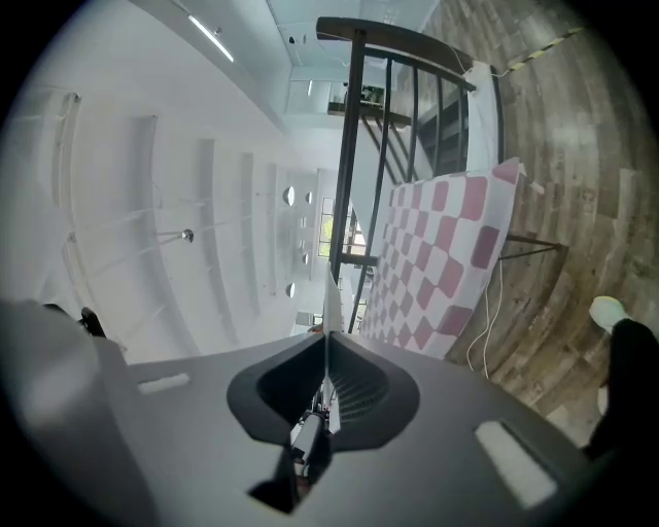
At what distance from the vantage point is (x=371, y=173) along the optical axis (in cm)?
207.5

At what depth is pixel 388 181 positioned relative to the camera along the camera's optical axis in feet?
7.059

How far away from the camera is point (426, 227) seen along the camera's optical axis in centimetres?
44.8

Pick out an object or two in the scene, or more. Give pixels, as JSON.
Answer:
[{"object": "plate", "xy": [331, 292]}]

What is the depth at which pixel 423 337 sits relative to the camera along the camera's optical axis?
39.0 cm

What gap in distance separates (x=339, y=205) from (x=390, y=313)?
664 mm

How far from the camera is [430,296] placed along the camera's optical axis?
0.395m

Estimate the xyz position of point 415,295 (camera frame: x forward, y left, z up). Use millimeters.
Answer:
(478, -281, -118)

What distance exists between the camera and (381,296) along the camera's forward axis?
31.86 inches

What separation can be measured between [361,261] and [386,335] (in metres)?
0.512

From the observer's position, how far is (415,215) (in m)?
0.527

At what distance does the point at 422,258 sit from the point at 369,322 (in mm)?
638

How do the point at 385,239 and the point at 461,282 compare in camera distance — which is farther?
the point at 385,239

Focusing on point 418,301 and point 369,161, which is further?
point 369,161

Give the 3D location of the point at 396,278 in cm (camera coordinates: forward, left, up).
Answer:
(64.8, -28.7, -7.8)

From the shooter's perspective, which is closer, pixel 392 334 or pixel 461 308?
pixel 461 308

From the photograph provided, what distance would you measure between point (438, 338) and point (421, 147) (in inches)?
109.24

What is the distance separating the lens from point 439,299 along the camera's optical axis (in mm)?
357
